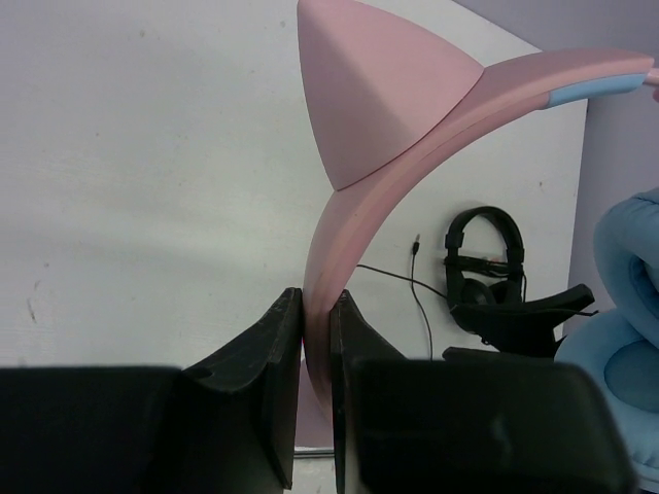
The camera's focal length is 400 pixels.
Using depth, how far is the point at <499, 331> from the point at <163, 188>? around 15.8 inches
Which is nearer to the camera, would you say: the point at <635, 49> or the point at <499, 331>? the point at <499, 331>
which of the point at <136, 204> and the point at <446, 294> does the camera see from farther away the point at <446, 294>
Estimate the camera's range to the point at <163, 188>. around 18.7 inches
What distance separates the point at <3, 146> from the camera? around 16.2 inches
